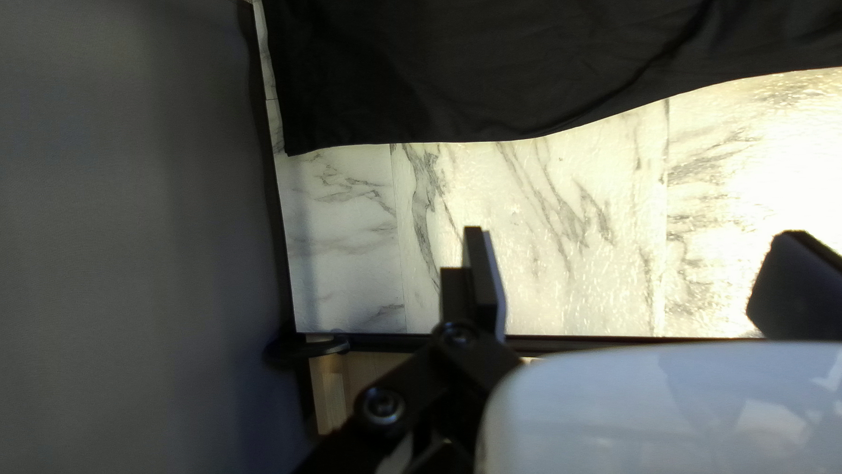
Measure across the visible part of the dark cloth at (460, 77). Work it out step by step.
True size ≈ 51.2 cm
Opposite edges: (276, 77), (743, 77)
Apparent size = 743 - 276 = 467 px
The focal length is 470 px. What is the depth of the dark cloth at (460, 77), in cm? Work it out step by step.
Distance from the camera = focal length * true size / apparent size = 470 * 51.2 / 467 = 51.5 cm
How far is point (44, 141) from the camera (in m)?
0.36
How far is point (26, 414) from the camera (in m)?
0.35
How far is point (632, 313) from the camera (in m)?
0.55
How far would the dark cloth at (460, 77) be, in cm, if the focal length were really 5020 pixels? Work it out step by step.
Distance from the camera = focal length * true size / apparent size = 5020 * 51.2 / 467 = 550.4 cm
